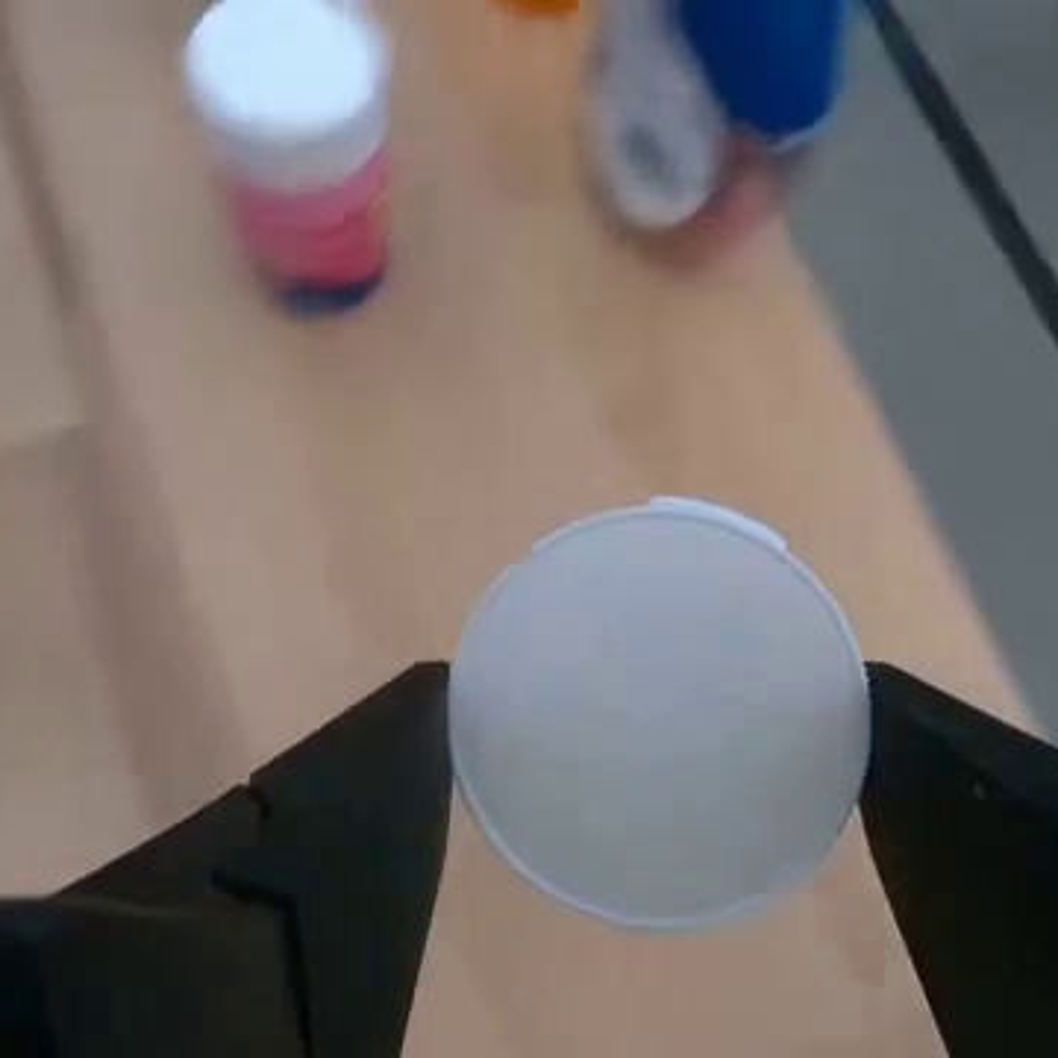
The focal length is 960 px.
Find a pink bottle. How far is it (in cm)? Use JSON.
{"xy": [289, 57], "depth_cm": 19.6}
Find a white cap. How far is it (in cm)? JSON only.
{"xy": [659, 715], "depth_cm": 10.0}
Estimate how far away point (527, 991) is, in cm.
22.3
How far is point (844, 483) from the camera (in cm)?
27.4
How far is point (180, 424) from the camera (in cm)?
24.8
